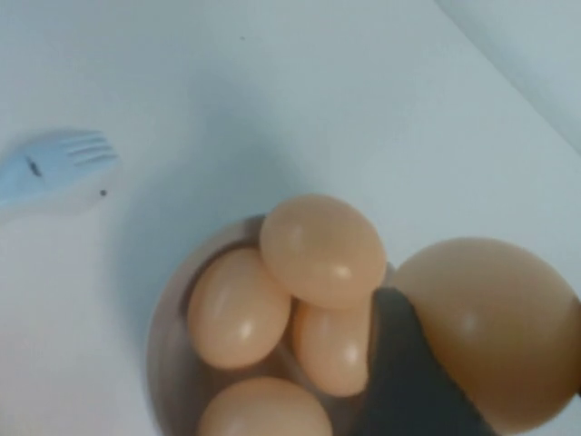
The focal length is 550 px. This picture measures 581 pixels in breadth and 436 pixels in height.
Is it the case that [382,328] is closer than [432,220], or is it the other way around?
[382,328]

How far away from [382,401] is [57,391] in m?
0.192

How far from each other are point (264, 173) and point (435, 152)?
0.393 ft

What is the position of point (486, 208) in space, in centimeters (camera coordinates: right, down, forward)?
(12.7, -1.0, 34.7)

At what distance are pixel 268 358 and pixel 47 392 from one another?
0.298 feet

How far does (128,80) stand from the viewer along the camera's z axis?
11.71 inches

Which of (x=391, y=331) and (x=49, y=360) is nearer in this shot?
(x=391, y=331)

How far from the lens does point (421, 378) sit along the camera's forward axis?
78 millimetres

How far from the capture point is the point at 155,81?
30.3 cm

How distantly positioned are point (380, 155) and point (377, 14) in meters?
0.112

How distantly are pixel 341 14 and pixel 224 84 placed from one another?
0.107m

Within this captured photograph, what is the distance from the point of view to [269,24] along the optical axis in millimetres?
348

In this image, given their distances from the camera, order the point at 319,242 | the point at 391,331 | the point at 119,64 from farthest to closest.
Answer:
the point at 119,64
the point at 319,242
the point at 391,331

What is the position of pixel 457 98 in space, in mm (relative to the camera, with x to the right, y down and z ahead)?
(119, -86, 375)

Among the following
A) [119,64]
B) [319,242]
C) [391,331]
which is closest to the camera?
[391,331]

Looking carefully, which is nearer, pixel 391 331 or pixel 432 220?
pixel 391 331

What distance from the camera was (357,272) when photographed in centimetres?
21.5

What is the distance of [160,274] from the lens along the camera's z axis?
0.260 metres

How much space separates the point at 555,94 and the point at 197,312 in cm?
28.9

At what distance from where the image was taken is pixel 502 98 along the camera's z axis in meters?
0.385

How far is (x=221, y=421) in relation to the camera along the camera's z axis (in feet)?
0.694

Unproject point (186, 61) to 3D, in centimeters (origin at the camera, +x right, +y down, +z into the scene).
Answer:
(-5.5, -9.3, 31.5)

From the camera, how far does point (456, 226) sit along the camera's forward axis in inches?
13.10
